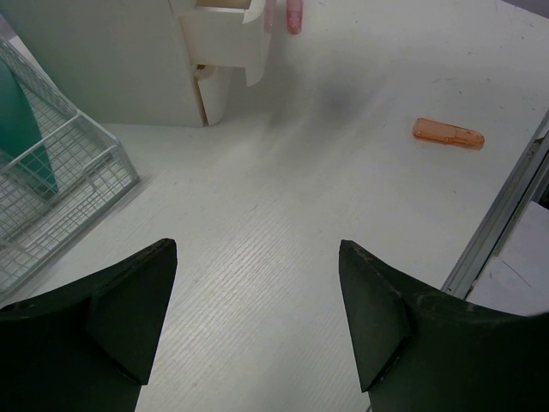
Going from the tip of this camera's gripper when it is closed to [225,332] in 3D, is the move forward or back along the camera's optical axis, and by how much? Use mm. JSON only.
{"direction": "forward", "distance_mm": 180}

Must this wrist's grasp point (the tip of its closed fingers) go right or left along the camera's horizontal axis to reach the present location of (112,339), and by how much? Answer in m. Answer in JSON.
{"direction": "left", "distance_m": 0.036}

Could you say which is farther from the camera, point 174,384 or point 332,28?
point 332,28

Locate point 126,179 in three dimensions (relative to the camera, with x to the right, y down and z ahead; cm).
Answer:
(-16.9, -3.5, 40.1)

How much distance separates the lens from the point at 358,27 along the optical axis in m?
0.52

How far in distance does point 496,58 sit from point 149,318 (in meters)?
0.59

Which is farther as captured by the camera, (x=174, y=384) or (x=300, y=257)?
(x=300, y=257)

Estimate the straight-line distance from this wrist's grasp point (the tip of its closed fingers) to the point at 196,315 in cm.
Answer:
21.8

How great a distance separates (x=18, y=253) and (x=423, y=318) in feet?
1.41

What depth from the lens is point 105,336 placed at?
0.280 feet

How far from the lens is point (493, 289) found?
0.34 meters

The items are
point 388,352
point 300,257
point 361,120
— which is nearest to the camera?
point 388,352

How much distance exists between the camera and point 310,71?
1.579ft

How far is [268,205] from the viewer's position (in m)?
0.39

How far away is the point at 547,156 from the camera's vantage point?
0.41 meters

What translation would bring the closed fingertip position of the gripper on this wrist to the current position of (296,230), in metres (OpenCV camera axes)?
(0.037, 0.007, 0.226)

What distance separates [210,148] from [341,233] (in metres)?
0.19

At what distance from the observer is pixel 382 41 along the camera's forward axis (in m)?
0.51

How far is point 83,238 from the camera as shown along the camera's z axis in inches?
14.77

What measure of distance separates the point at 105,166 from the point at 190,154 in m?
0.11

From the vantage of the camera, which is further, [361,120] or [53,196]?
[361,120]

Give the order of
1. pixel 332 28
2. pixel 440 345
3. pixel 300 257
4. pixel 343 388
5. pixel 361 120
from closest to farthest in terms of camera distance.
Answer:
pixel 440 345 < pixel 343 388 < pixel 300 257 < pixel 361 120 < pixel 332 28

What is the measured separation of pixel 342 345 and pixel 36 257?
0.34m

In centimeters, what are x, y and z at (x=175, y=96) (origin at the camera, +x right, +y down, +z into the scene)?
(-10.8, -13.1, 39.1)

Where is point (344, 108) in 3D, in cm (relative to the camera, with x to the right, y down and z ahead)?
(10.2, -13.5, 45.0)

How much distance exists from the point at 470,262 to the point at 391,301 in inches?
13.01

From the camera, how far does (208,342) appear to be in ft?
1.07
